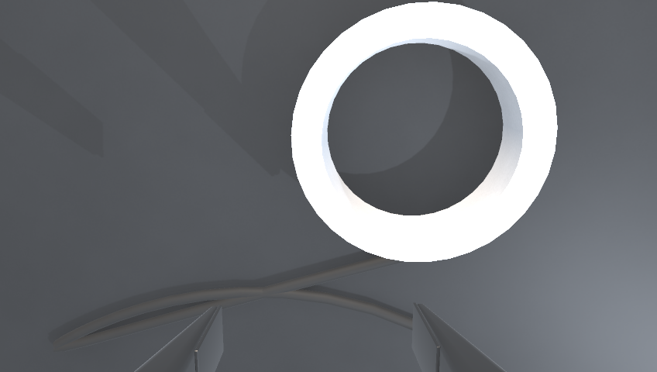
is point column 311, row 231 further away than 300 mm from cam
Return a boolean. False
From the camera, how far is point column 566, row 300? 193 mm
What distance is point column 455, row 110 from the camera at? 175 mm
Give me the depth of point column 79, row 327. 221 mm
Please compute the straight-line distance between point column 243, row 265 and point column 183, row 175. 53 mm
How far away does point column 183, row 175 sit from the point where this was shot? 195 mm
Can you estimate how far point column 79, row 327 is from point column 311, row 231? 140 mm
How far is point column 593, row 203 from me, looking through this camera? 180 mm
